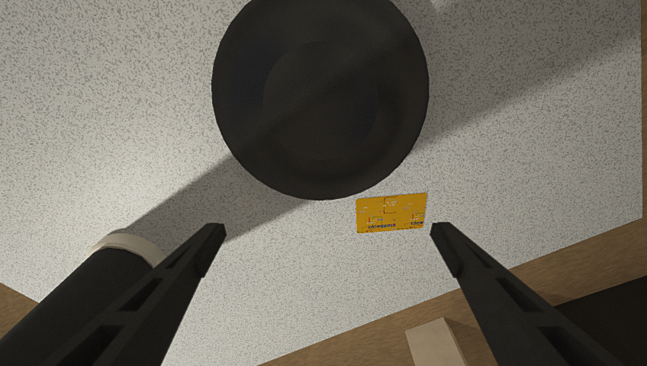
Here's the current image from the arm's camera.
- Tell me the distance from the camera to the card at (391,213). A rough figure will do. Say it as you would aloud.
- twelve inches
- Depth reading at point (425,8)? A rough figure will do. Say it as you would aloud.
- eight inches
- What's the camera's distance to the plate at (320,94)? A rough figure will do. Say it as you would aloud.
- nine inches
- What's the depth to point (474,146)? A rough figure will do. Say it as you would aloud.
- eleven inches
- Identify the one closer to the camera: point (407,94) or point (377,200).
- point (407,94)
